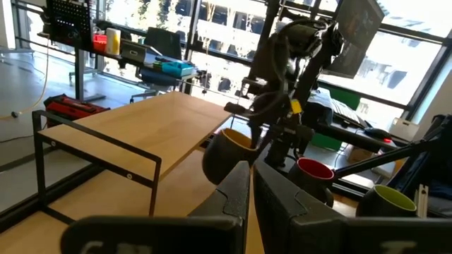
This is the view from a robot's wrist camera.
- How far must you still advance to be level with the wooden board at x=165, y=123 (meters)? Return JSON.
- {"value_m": 0.34}
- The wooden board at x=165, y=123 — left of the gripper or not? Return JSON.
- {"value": true}
